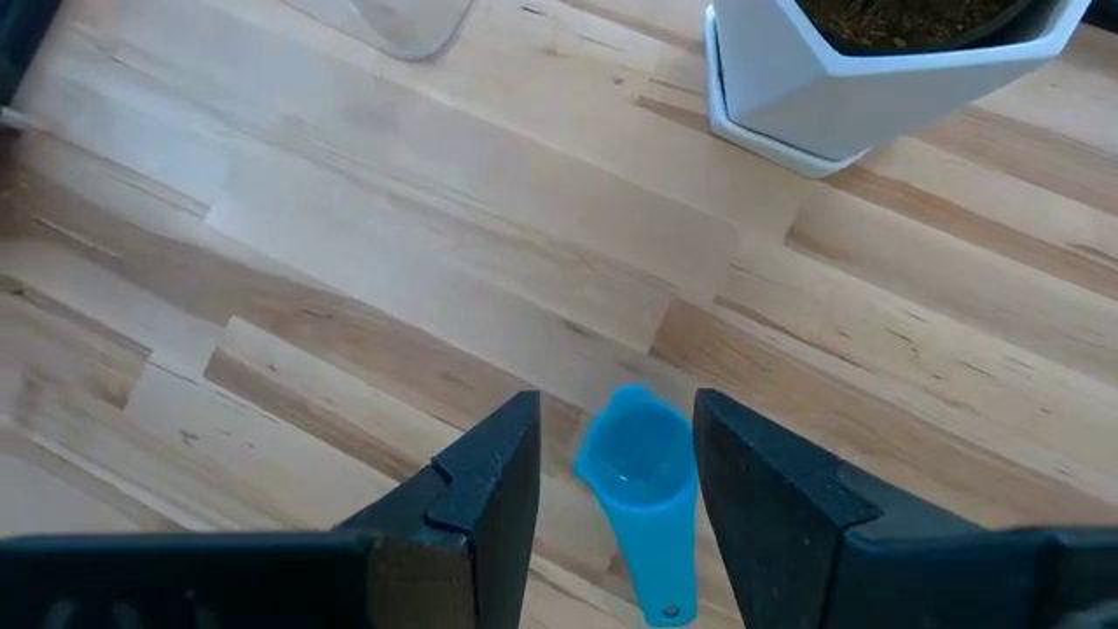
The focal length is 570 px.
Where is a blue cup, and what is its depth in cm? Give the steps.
Position in the image: (634, 462)
Endpoints: (635, 385), (635, 594)
Size in pixels = 594 - 385 = 209 px
Actual size ~ 11.6 cm
Distance from the camera = focal length * actual size / size in pixels = 570 * 11.6 / 209 = 31.6 cm
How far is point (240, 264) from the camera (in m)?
0.36
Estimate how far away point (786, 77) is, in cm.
22.5
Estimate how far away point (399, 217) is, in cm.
35.5
